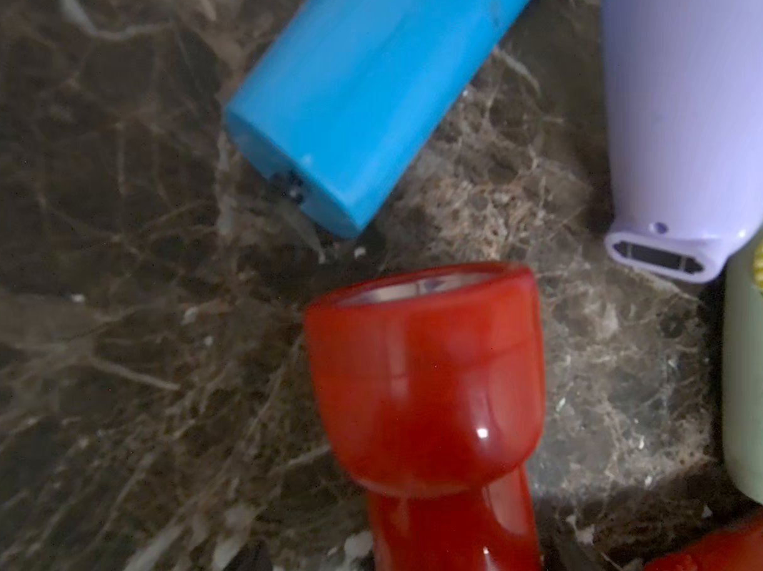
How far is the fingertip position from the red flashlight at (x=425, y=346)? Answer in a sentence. Measured from the fingertips, the red flashlight at (x=425, y=346) is 5.6 centimetres away.
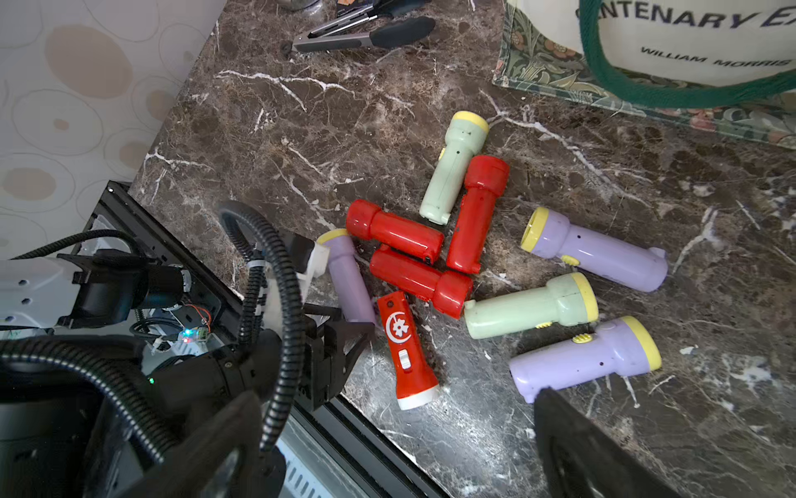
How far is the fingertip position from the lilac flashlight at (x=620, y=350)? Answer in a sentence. Measured from the fingertips, the lilac flashlight at (x=620, y=350) is 24.9 centimetres away.
